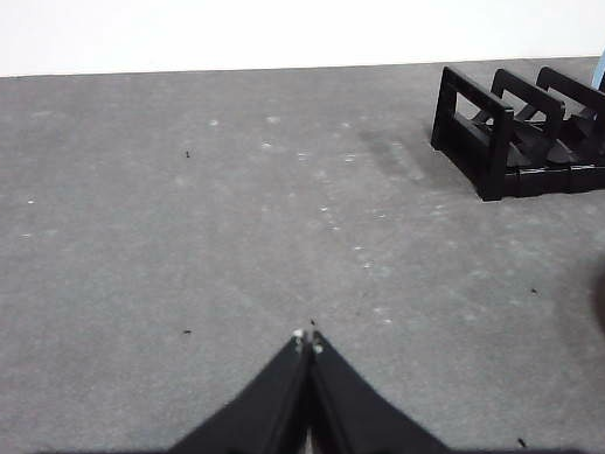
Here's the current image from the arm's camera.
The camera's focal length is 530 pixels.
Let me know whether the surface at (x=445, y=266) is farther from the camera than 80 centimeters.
No

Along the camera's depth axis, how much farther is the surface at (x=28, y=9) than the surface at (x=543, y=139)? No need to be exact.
22 centimeters

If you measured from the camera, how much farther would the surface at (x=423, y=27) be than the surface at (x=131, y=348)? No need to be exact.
48 centimeters

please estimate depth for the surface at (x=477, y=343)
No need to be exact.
30 centimeters

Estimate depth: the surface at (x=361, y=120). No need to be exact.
59 centimeters

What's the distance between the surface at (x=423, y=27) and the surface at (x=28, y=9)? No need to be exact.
52 centimeters

